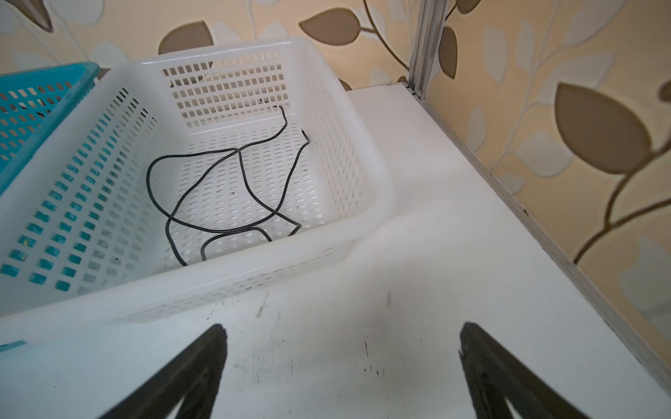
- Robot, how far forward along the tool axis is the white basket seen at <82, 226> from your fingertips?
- I'd say 10 cm.
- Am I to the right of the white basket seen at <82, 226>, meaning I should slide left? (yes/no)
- yes
